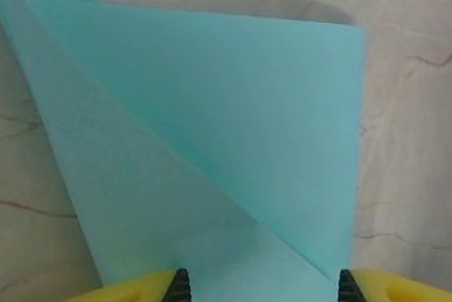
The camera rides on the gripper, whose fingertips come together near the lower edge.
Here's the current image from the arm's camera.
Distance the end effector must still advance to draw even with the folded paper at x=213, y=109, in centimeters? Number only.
2.3
